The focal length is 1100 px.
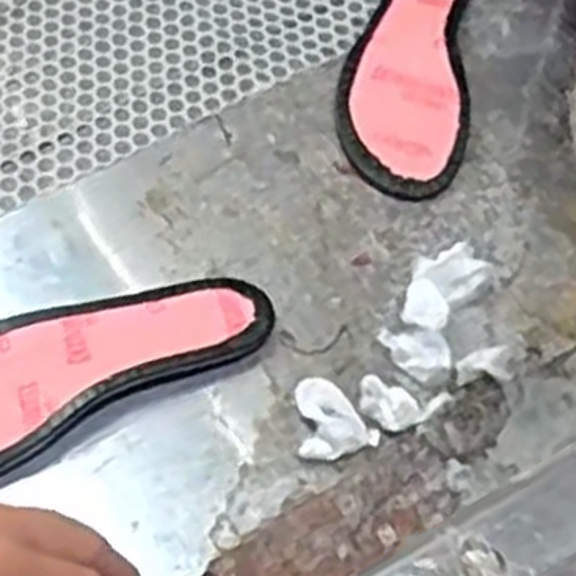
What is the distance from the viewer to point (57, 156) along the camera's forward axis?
720 mm

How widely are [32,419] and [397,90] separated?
309 millimetres

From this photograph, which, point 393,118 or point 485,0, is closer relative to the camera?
point 393,118

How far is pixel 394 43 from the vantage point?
71.0 centimetres

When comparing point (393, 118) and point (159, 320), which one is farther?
point (393, 118)

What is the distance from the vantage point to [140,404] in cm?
58.0

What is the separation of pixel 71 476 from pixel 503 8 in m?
0.44

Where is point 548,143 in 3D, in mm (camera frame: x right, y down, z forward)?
(161, -90, 694)

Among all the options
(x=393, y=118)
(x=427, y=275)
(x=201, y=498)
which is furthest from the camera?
(x=393, y=118)

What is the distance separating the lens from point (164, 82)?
75.9 cm

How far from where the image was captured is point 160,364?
0.58m

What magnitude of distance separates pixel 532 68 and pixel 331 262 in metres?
0.21

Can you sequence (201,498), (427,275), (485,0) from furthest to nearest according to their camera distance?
(485,0), (427,275), (201,498)

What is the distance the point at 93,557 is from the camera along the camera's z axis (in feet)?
1.54

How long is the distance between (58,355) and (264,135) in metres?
0.20

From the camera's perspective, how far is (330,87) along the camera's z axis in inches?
27.69

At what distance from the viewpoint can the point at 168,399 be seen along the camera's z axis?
23.05 inches

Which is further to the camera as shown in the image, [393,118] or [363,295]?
[393,118]

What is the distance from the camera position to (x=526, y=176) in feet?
2.22

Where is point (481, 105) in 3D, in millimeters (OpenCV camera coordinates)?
(123, -117, 710)

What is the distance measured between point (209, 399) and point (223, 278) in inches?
2.94

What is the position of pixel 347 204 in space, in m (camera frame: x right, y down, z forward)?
(0.035, -0.050, 0.660)

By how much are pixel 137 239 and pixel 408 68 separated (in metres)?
0.21
